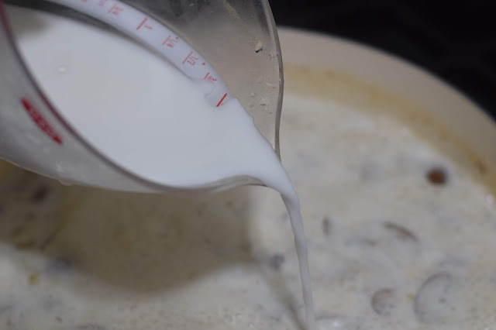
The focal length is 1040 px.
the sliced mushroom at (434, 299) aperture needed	27mm.
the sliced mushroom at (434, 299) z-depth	531mm.
